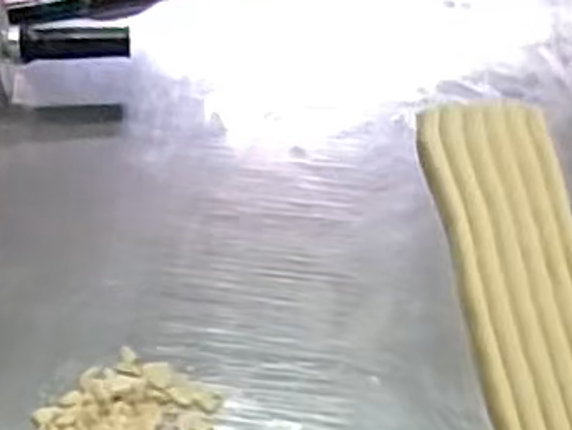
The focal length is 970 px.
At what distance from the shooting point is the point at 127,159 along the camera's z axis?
869 mm

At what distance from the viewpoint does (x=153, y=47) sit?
3.147 feet

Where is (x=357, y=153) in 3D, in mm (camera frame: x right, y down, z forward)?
(63, -55, 889)

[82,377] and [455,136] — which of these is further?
[455,136]

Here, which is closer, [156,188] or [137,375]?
[137,375]

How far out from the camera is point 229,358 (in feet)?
2.433

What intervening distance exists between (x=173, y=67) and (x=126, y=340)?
31.3 centimetres

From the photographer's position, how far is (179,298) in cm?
77.7

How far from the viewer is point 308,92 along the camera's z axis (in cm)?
93.7

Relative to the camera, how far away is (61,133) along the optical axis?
2.898ft

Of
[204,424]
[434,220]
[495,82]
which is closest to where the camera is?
[204,424]

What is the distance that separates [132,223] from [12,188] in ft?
0.370

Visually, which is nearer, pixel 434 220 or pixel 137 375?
pixel 137 375

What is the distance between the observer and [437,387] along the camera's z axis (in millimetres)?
732

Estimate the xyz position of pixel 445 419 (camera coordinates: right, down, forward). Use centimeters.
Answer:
(11.6, 14.9, 71.5)

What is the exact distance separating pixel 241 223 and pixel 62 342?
0.619 feet

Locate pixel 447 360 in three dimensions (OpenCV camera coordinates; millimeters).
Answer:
(121, 110, 743)

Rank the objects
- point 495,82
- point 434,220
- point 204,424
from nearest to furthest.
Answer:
point 204,424 → point 434,220 → point 495,82

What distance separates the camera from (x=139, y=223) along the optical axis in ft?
2.704

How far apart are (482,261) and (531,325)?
0.069 metres

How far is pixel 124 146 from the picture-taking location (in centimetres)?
87.9

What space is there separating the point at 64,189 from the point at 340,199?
242 millimetres

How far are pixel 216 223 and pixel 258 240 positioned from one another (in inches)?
1.54
